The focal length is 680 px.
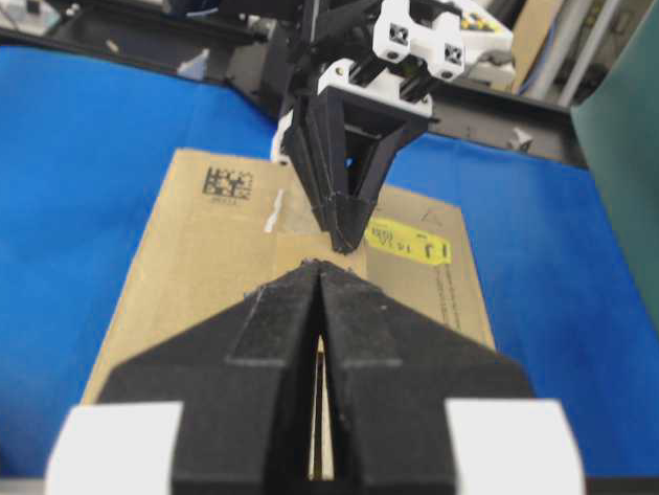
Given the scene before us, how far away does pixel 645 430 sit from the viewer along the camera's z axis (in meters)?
0.514

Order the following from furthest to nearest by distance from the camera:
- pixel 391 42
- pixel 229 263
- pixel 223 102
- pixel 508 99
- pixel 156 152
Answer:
pixel 508 99 → pixel 223 102 → pixel 156 152 → pixel 229 263 → pixel 391 42

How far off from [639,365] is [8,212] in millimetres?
531

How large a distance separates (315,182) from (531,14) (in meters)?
2.515

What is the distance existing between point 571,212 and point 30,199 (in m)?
0.541

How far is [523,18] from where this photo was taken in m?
2.636

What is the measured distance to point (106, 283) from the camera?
0.504 m

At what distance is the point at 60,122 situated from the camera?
2.149ft

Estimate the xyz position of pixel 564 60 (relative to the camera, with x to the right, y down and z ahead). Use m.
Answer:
(0.911, -0.727, 2.651)

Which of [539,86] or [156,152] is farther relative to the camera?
[539,86]

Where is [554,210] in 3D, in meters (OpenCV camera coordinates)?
(0.243, -0.040, 0.736)

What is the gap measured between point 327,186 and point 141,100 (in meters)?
0.432

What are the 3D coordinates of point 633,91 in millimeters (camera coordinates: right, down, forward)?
(346, -177, 778)

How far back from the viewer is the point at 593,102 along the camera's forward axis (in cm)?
86.9

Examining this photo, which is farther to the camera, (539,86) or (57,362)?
(539,86)

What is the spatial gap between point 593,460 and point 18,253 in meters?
0.445

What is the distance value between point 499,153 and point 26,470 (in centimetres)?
61.7

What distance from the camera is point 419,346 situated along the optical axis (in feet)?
0.282

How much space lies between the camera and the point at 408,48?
1.040 ft

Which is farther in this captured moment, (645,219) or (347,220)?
(645,219)

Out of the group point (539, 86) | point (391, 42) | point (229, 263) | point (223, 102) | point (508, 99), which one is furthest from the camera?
point (539, 86)

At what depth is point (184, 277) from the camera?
363mm

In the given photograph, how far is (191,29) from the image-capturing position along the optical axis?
0.900 meters
